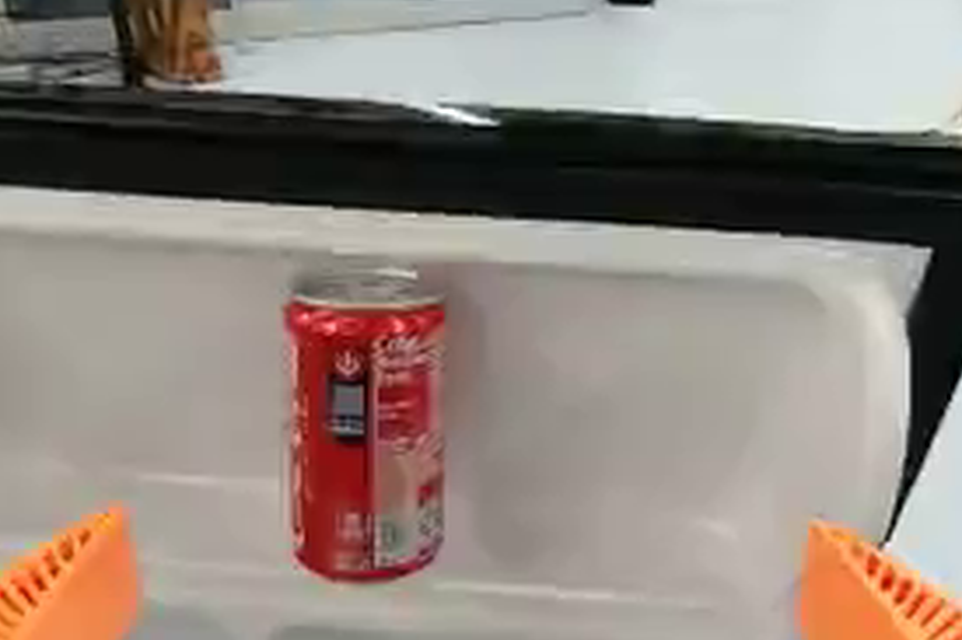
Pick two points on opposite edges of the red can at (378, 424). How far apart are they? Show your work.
True size ≈ 4.9 cm
Edge pixels: (292, 424), (439, 424)
Size in pixels = 439 − 292 = 147 px
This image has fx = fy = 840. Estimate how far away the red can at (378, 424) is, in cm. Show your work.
Distance = focal length × true size ÷ size in pixels = 840 × 4.9 ÷ 147 = 28.0 cm
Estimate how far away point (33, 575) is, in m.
0.15
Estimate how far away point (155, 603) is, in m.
0.32
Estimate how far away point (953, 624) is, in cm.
14.4
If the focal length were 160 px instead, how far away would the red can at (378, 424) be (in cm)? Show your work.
Distance = focal length × true size ÷ size in pixels = 160 × 4.9 ÷ 147 = 5.3 cm
